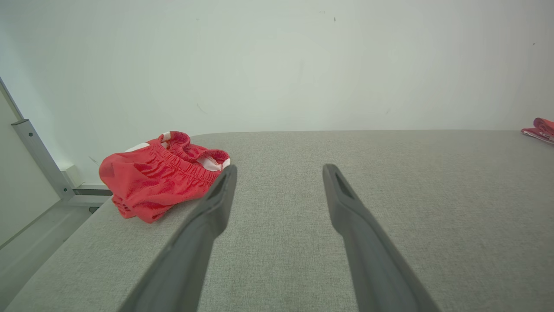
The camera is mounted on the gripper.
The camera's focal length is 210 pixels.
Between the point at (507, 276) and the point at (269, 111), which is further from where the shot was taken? the point at (269, 111)
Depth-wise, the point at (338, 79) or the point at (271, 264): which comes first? the point at (271, 264)
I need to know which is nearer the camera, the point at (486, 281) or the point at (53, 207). the point at (486, 281)
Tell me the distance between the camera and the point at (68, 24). ~56.7 centimeters
